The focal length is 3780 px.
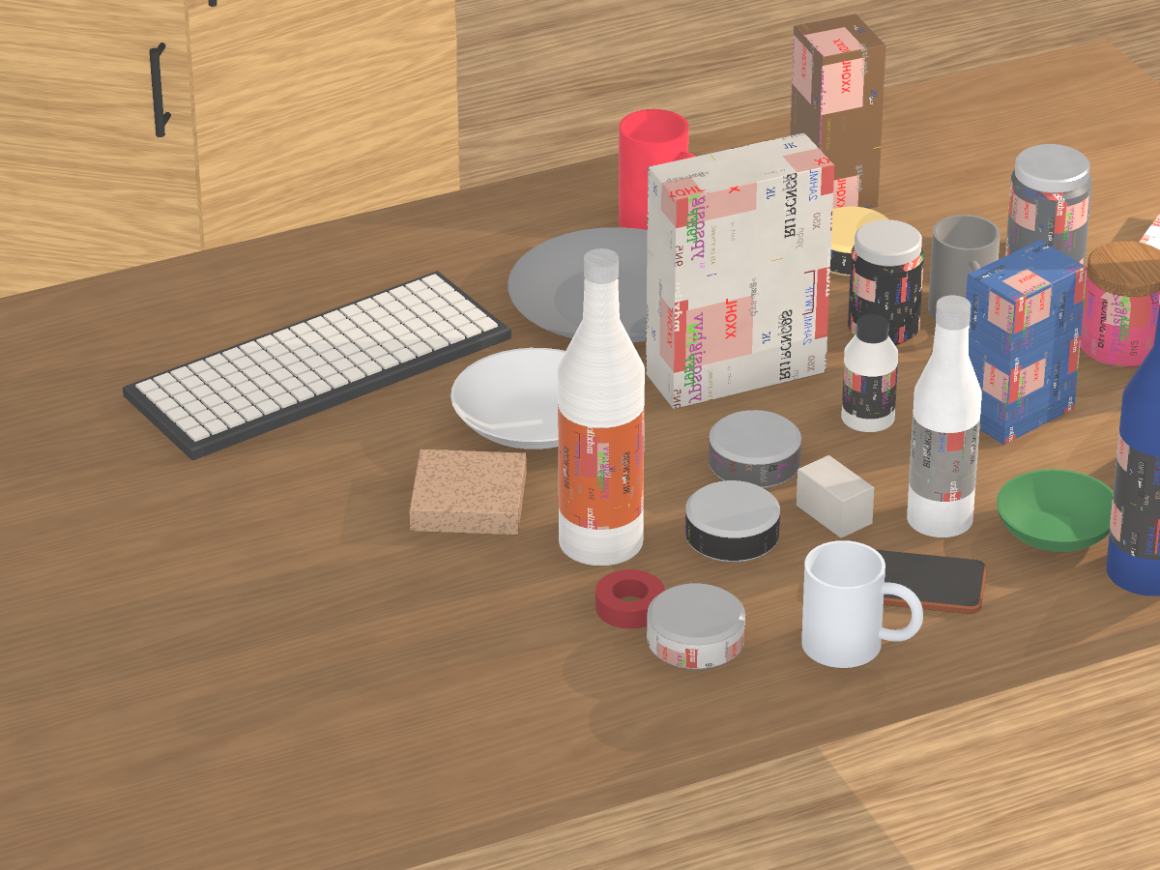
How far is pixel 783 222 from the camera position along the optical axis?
11.532ft

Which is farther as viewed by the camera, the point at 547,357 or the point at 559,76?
the point at 559,76

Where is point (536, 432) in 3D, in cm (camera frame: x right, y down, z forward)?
(-4.1, -0.2, 354.6)

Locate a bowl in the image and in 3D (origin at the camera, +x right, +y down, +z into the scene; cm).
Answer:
[1056,509], at (43.3, 6.8, 344.3)

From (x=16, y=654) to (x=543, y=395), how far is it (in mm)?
599

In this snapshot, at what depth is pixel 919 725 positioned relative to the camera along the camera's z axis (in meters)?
4.412

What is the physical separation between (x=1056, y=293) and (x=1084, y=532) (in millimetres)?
228

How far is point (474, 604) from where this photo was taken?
3336 mm

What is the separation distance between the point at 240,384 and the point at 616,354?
1.573 feet

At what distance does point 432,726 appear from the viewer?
3.198 m

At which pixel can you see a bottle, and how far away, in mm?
(945, 429), 3348 mm

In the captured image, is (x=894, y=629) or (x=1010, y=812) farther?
(x=1010, y=812)

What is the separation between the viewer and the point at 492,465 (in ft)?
11.375

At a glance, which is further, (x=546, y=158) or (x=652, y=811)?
(x=546, y=158)

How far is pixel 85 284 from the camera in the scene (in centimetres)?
376.6

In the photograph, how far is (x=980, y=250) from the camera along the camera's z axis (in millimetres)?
3649

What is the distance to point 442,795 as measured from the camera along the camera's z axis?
3124mm

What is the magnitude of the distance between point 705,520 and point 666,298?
10.14 inches

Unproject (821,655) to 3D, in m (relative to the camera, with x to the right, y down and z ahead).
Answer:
(0.208, 0.190, 3.261)
